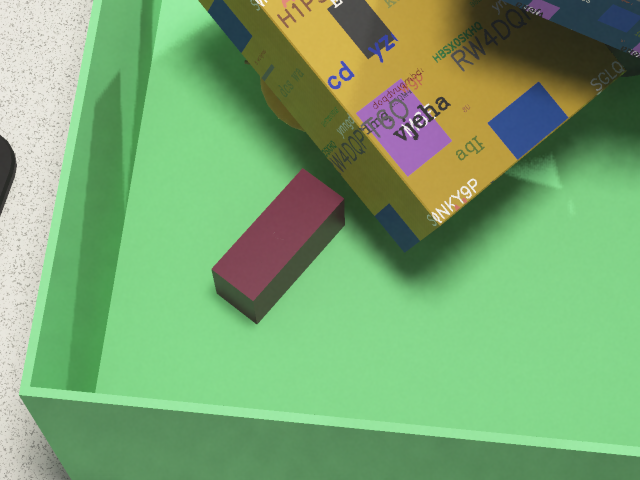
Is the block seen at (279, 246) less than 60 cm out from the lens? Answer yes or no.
No.
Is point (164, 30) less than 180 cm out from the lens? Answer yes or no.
Yes.
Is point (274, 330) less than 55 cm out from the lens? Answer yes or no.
No.
